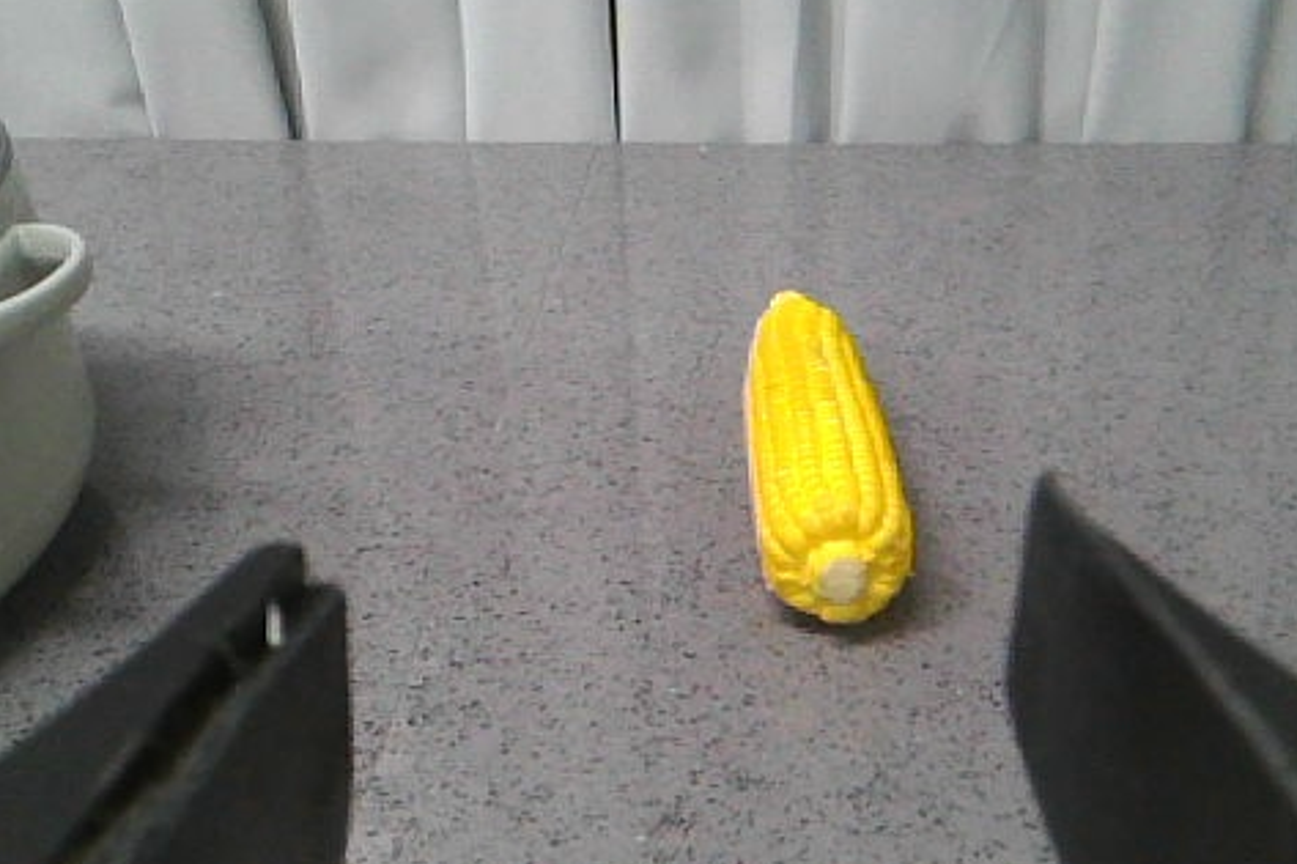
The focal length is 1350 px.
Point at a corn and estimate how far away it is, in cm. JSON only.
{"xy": [826, 484], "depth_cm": 40.9}
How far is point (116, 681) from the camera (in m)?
0.089
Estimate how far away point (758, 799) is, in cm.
36.2
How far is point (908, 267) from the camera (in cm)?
64.3
